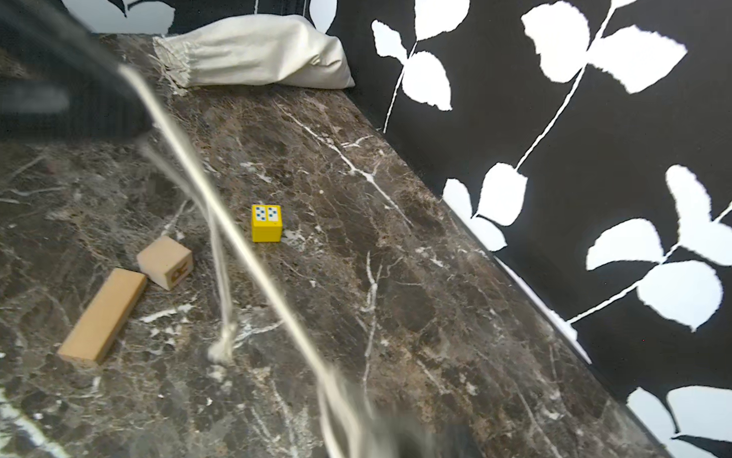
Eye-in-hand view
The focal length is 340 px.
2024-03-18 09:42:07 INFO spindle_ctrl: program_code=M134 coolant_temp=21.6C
Let me know whether the yellow dotted block at (267,221) is farther from the camera than 72cm.
=> no
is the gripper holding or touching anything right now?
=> it seems to have a pale cord hanging across it, but the blur makes it hard to tell if it's actually gripping it.
Checking: how far is the wooden cube at (165,261) from my camera right now? In centimeters, please. Just the number.
=> 32.2
What's the distance between the long wooden block at (102,316) and the yellow dotted block at (267,221)? In centimeters, please. Just the number.
=> 15.5
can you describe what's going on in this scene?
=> a few small blocks sit on a brown marble-patterned surface, with a cream cloth bag lying near the back. a blurry pale cord cuts across the view, and there's a black surface with white leaves along the right side.
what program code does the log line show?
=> M134
Which of these is closer to the viewer: the long wooden block at (102,316) or the spot at pixel (348,117)?
=> long wooden block at (102,316)
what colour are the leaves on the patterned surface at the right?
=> white
